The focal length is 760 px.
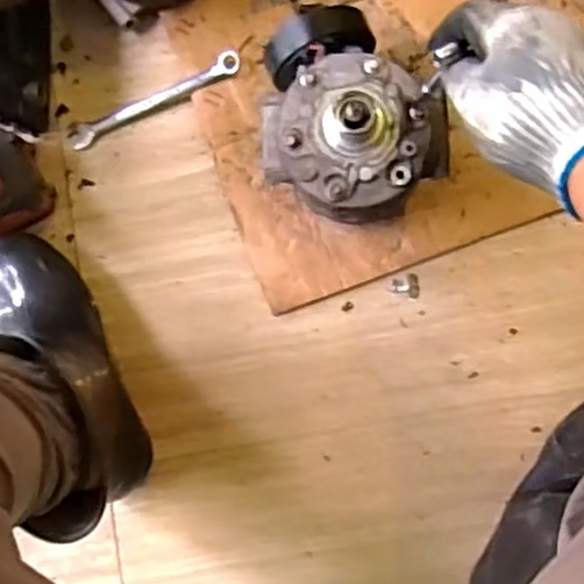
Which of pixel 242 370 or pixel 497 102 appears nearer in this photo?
pixel 497 102

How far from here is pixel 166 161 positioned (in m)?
0.723

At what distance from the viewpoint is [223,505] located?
694 millimetres

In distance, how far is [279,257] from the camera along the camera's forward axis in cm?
70.3

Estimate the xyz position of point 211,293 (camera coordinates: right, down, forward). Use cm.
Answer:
(-7.3, 0.1, 70.5)

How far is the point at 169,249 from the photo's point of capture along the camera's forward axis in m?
0.714

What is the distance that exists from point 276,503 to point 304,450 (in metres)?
0.053

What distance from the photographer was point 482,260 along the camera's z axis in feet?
2.267

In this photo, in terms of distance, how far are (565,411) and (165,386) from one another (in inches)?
14.32

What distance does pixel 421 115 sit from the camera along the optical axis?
554 mm

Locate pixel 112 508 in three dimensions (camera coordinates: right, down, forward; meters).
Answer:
(-0.157, 0.191, 0.693)

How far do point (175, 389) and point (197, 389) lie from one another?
2.0 centimetres

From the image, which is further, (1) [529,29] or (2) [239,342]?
(2) [239,342]

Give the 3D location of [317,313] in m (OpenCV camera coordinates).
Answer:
(0.024, 0.020, 0.700)

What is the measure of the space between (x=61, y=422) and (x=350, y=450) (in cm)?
28.3

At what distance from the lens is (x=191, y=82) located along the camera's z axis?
722 mm

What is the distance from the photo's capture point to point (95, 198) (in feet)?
2.387

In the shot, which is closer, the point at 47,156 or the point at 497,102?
the point at 497,102

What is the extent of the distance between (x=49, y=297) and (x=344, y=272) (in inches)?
10.09

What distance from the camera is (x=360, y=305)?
2.300 ft

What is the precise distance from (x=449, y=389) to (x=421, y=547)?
143mm
